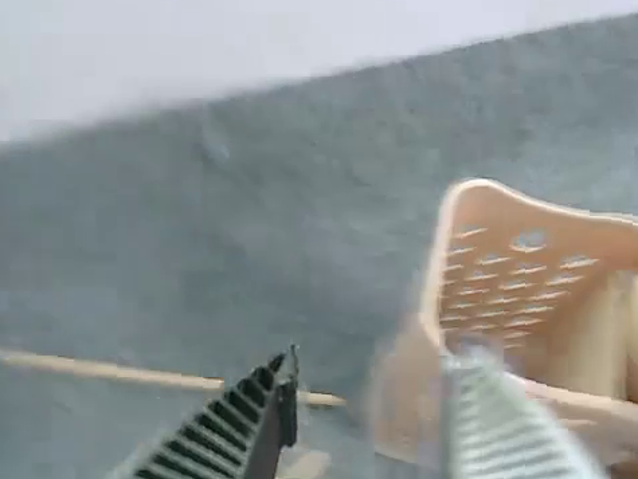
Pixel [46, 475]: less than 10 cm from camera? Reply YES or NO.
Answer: NO.
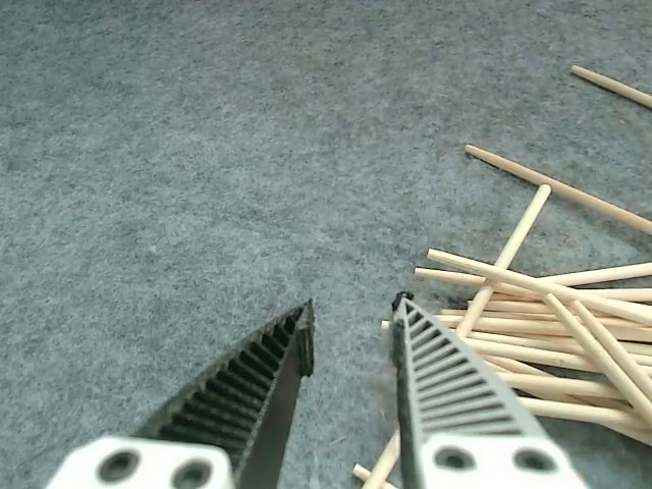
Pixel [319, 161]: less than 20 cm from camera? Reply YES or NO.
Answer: NO.
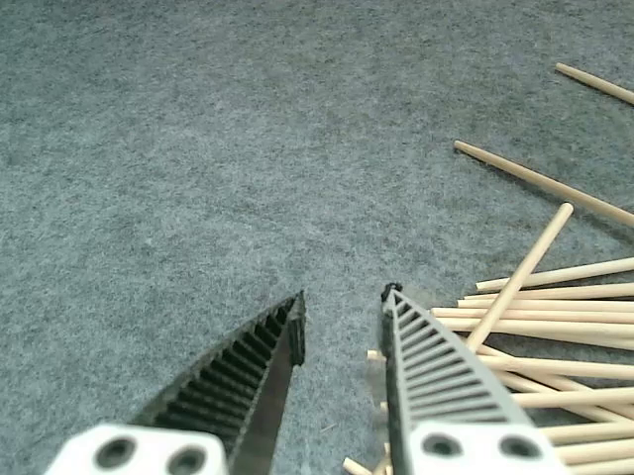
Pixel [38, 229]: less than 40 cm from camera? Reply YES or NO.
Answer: YES.
